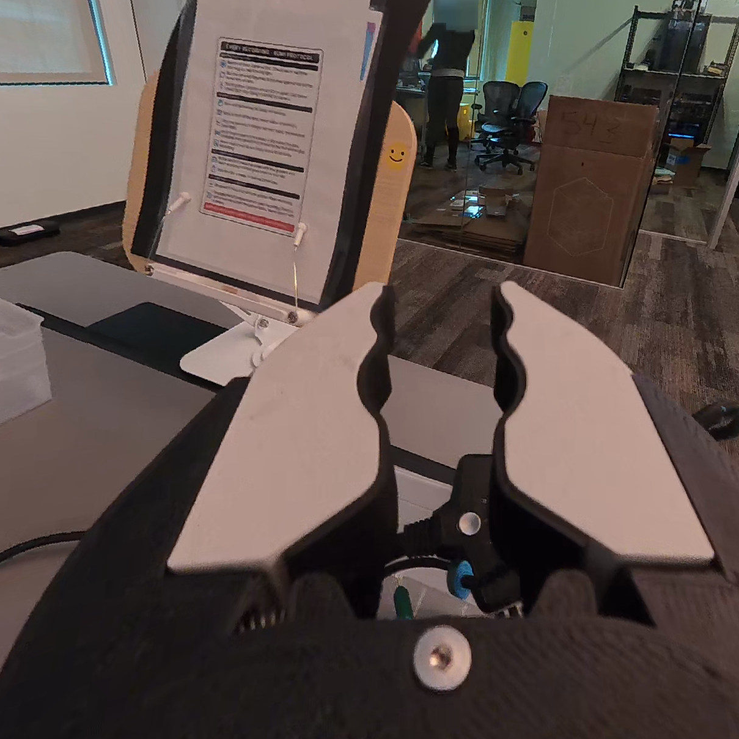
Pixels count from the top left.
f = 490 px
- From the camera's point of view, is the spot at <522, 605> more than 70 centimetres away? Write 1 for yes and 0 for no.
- 0
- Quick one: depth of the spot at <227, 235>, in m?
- 0.537 metres.
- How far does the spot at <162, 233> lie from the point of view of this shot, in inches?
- 22.8 inches.
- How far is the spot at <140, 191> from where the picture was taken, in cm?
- 59.0 centimetres.
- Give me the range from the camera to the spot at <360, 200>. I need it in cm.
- 45.7 centimetres.
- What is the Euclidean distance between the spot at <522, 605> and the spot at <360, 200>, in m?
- 0.354 metres.
